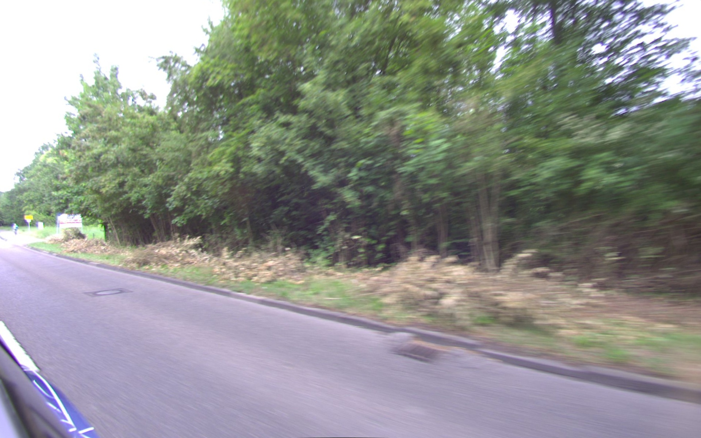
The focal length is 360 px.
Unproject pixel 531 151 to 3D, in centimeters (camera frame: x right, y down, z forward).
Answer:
(430, -148, 840)

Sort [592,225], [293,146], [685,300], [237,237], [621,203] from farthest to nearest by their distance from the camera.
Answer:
[237,237]
[293,146]
[592,225]
[621,203]
[685,300]

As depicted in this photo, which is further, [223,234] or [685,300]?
[223,234]

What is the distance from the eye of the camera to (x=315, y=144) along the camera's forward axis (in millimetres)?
9863

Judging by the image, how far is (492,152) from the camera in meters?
6.76

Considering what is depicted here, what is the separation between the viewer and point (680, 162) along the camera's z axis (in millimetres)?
5581

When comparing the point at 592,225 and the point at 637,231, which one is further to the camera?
the point at 592,225

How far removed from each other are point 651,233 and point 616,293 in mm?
1530

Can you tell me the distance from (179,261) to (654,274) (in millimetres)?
11194

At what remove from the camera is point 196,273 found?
368 inches

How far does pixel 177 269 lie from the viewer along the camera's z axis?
10.1m

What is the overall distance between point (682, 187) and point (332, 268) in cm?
720

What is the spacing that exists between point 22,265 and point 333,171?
13.8 metres

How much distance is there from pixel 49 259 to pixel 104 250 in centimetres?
228

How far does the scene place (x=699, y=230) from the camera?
5596 millimetres

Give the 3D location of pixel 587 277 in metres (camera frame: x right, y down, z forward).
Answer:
(4.13, 0.99, 6.20)

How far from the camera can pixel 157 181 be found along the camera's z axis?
15.6 m

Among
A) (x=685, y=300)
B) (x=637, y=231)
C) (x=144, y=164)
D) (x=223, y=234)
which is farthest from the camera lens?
(x=144, y=164)

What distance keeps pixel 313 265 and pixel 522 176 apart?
5.05m

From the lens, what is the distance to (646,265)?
19.8 feet

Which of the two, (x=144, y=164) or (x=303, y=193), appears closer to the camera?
(x=303, y=193)

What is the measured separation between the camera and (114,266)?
12.3 meters

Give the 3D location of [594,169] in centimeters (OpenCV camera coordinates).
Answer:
(413, -77, 602)
